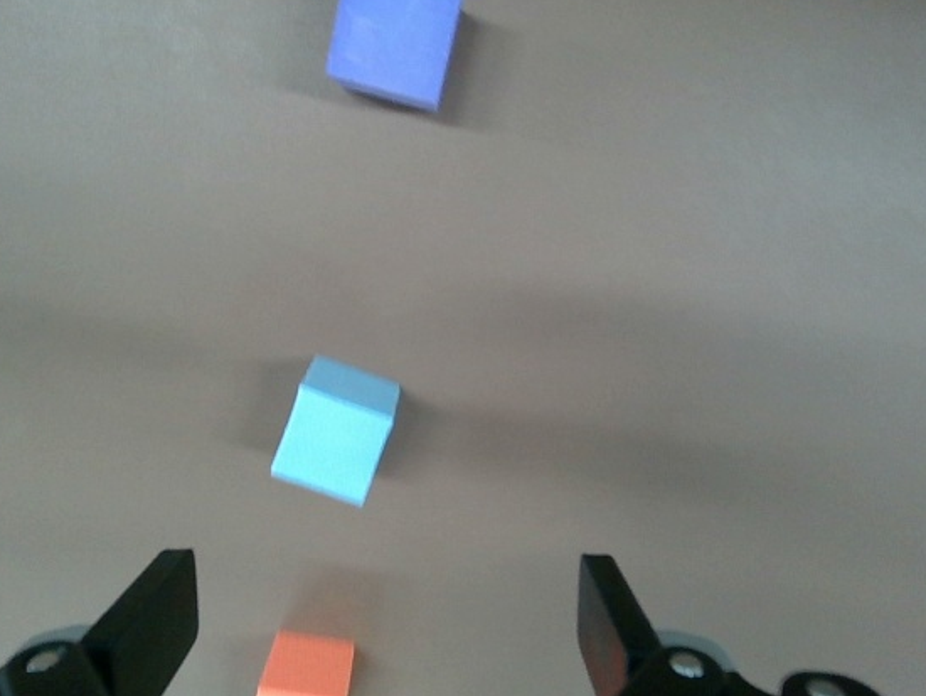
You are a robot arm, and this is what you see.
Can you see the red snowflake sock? No.
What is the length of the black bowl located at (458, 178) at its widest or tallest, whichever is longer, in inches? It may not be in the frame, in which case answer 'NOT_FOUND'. NOT_FOUND
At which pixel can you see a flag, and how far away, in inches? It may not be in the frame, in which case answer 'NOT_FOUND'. NOT_FOUND
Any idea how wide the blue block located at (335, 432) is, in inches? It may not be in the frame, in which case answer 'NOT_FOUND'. 2.3
